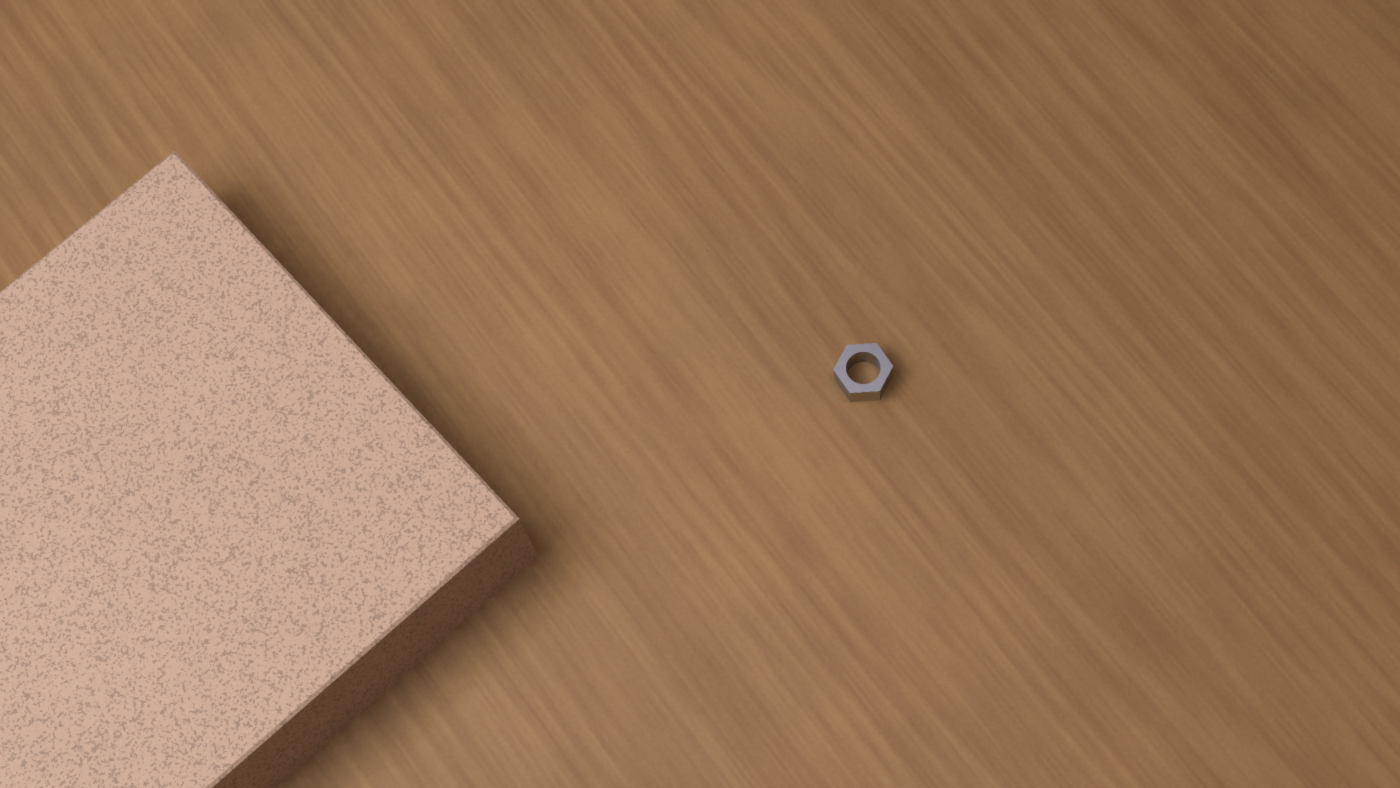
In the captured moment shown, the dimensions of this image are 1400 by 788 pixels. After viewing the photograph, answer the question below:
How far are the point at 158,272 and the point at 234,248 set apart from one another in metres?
0.02

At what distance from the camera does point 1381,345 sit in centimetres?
59.2

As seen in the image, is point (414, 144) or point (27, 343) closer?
point (27, 343)

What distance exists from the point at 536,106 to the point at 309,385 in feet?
0.35

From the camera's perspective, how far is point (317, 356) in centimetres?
57.9

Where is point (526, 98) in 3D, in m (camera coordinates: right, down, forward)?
(-0.046, -0.078, 0.636)

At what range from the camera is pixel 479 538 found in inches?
22.03

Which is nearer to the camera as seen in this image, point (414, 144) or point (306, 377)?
point (306, 377)

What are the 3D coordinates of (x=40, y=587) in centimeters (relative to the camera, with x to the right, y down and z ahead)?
(-15.5, 4.5, 56.4)

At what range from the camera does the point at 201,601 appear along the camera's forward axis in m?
0.56

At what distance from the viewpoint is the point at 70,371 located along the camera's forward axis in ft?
1.91

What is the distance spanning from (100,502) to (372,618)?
73mm

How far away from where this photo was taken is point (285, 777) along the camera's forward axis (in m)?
0.57

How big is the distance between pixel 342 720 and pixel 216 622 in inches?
1.58

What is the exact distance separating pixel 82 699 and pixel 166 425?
0.07 m

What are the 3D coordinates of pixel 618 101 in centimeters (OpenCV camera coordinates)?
(-2.1, -7.7, 63.3)

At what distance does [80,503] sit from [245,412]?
0.04m

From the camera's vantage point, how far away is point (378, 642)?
1.817 ft

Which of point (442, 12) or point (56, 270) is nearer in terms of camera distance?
point (56, 270)

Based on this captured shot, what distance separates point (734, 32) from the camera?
2.093ft

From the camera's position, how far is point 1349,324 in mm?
595
